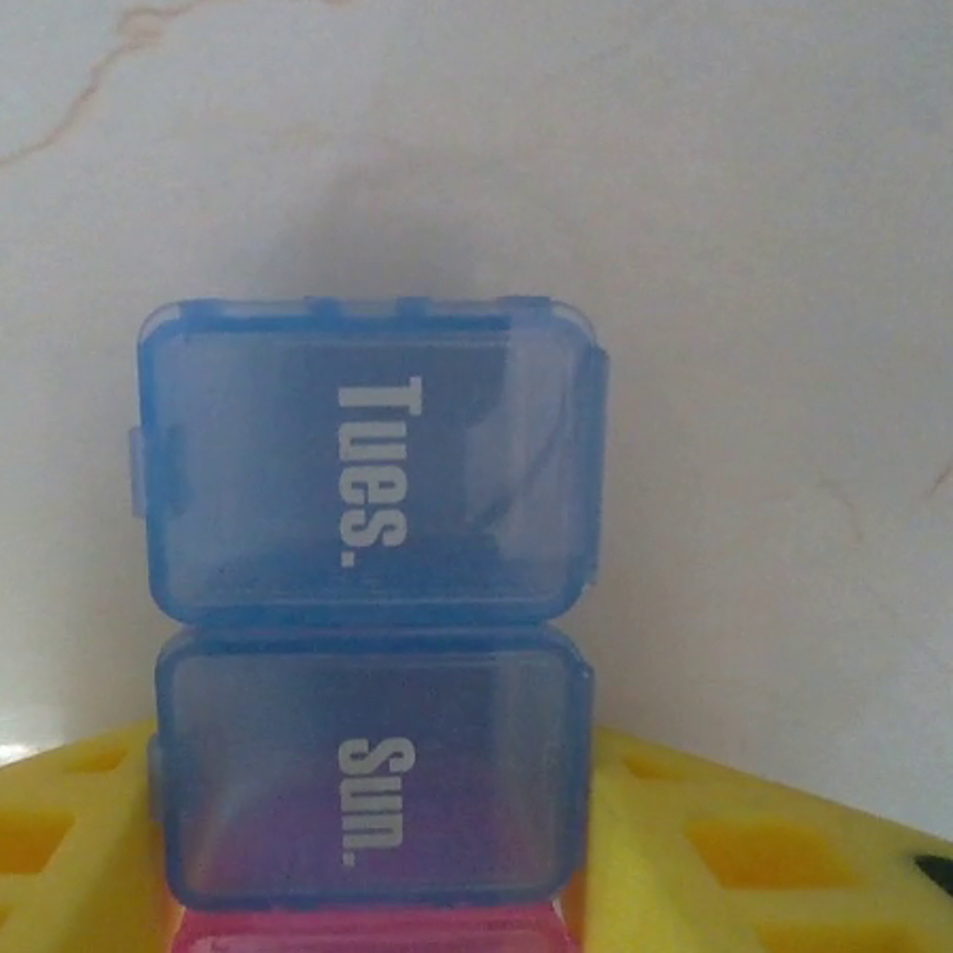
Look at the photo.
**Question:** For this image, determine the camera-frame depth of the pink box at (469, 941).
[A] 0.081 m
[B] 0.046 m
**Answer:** [A] 0.081 m

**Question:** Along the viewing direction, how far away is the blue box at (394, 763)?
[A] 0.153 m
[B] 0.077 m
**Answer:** [B] 0.077 m

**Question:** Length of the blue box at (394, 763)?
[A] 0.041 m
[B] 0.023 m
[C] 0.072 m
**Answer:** [A] 0.041 m

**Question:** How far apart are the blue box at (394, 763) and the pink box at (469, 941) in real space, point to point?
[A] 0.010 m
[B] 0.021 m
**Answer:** [B] 0.021 m

